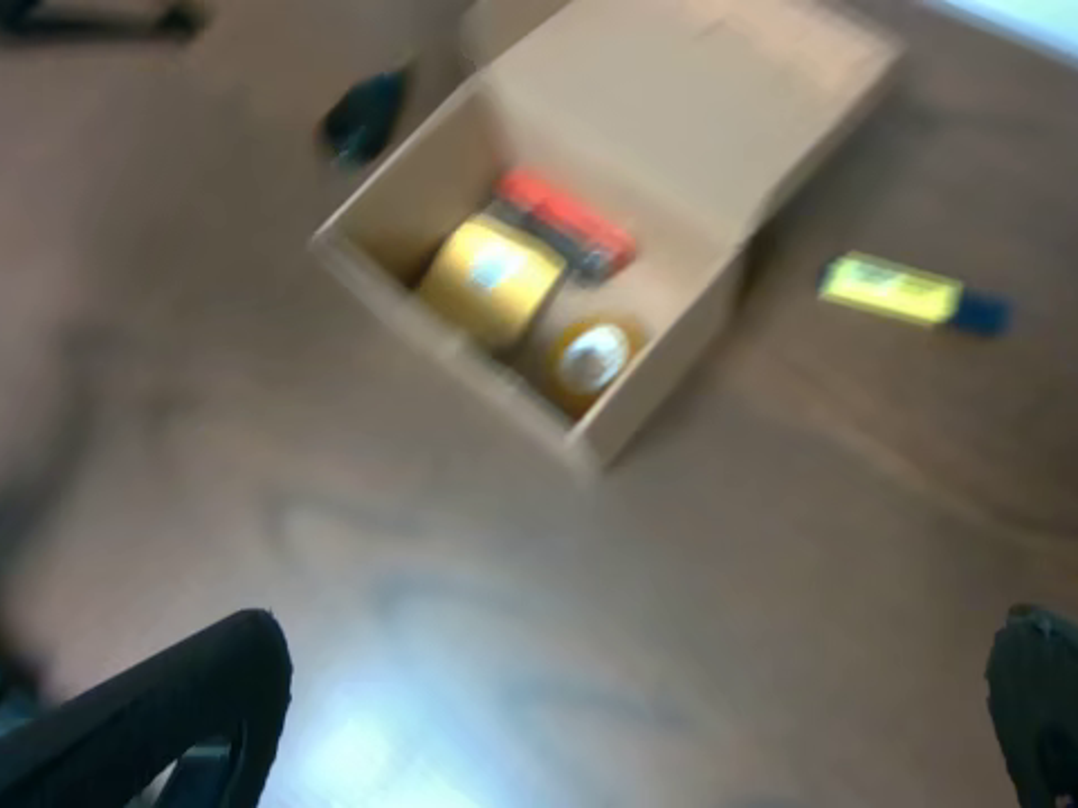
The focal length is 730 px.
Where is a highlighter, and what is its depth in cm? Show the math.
Location: (912, 295)
Opposite edges: (823, 272), (1010, 319)
Size in pixels = sqrt((1010 - 823)^2 + (319 - 272)^2) = 193 px
Actual size: about 11.7 cm
Depth = focal length * actual size / size in pixels = 730 * 11.7 / 193 = 44.3 cm
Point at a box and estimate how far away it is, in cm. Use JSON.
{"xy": [692, 90], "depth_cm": 42.4}
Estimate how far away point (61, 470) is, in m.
0.477
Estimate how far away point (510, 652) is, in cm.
42.4
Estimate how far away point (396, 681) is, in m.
0.423
